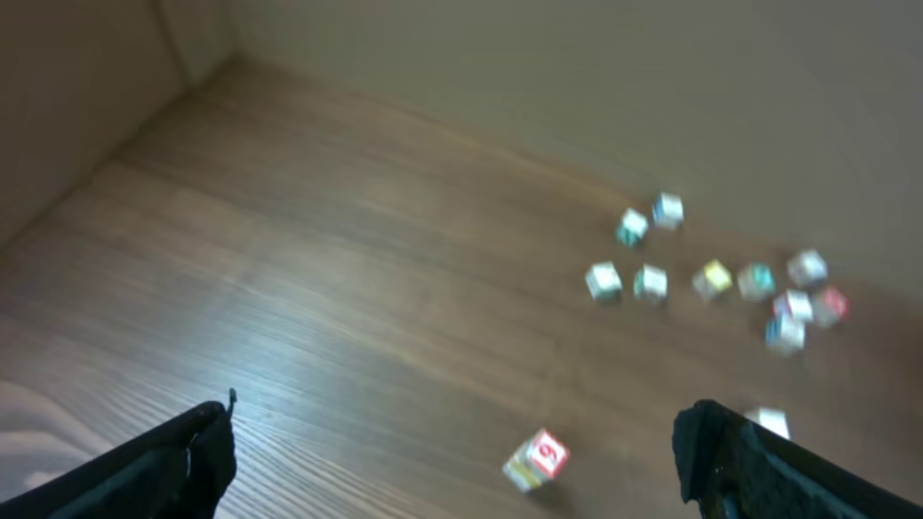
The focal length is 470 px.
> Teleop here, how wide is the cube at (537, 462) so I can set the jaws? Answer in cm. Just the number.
3.8
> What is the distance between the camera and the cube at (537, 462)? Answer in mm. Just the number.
400
